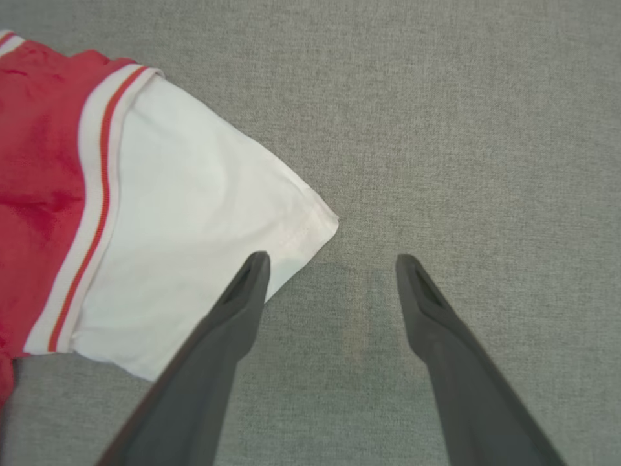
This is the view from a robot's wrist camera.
depth from camera for the white sleeve at column 198, row 226
Answer in inches.
6.2 inches

What's the camera's distance to the spot at pixel column 288, row 173, in inches?
6.3 inches

I want to know how far the spot at pixel column 209, row 234 is from the white sleeve at column 198, row 226. Answer in inches.
0.3 inches

What's the z-distance of the spot at pixel column 395, row 404 from the camera, in inches?
6.2 inches

From where this photo was taken, how far away is the spot at pixel column 71, row 216, in inches?
6.0 inches

Please give distance of the spot at pixel column 288, row 173 from the spot at pixel column 374, row 116. Answer in inches.
2.2 inches

